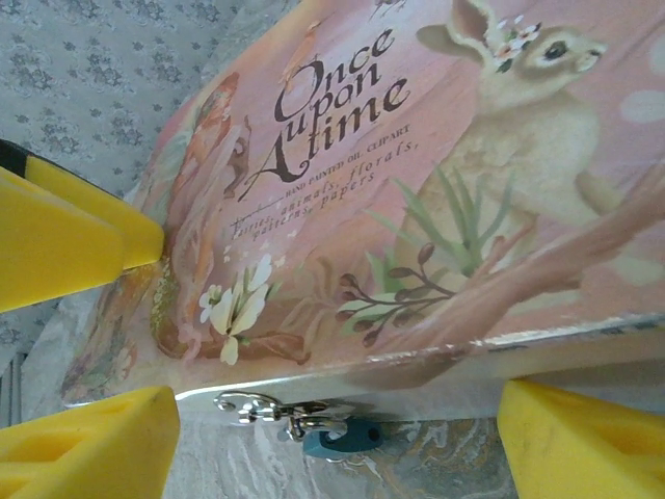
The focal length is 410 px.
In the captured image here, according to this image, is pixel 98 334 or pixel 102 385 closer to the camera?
pixel 102 385

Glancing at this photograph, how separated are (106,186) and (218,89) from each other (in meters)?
0.490

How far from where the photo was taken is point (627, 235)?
0.060 m

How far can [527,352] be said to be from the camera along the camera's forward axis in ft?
0.219

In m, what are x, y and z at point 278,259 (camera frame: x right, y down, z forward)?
(-0.016, 0.003, 0.116)

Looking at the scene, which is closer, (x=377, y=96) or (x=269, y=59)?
(x=377, y=96)

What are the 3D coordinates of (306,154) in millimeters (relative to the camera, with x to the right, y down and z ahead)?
(-9, -31, 131)

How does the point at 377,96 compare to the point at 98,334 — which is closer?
the point at 377,96

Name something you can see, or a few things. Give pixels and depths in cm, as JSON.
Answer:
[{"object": "silver clasp", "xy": [271, 409], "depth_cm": 11.3}]

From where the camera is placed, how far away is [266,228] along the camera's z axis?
0.128 meters

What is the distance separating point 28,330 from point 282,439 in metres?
0.598

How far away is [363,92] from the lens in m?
0.124

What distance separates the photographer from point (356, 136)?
0.116 metres

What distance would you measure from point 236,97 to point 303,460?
174 millimetres

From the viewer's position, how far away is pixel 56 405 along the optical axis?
1.345 feet

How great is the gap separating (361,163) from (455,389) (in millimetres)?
62

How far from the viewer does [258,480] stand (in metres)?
0.198

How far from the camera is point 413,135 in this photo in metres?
0.100
